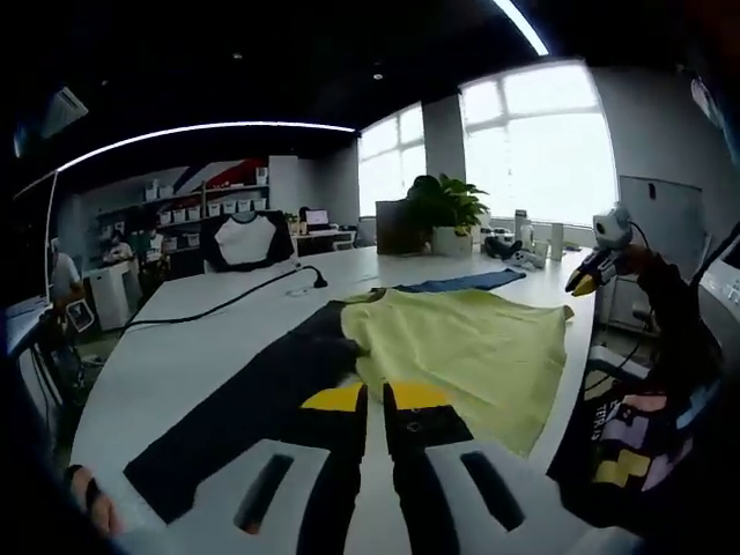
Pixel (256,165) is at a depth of 4.49 m.
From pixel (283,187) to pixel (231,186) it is 1.18 m.
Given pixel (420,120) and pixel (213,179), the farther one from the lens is pixel (213,179).
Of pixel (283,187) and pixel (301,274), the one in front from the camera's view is pixel (301,274).
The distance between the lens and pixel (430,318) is 0.40 m.
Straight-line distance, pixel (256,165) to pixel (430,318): 5.54 m.
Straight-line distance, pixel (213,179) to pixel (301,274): 5.06 m.
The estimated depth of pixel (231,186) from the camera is 4.13 m.
